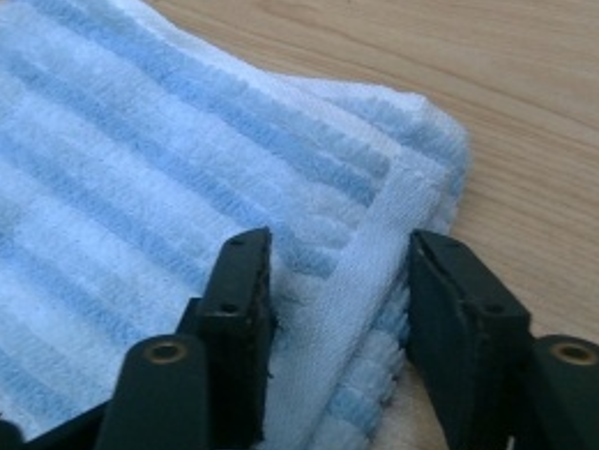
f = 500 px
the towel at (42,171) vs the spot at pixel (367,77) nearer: towel at (42,171)
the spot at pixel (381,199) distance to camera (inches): 3.9
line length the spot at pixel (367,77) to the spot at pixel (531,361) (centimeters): 10.0
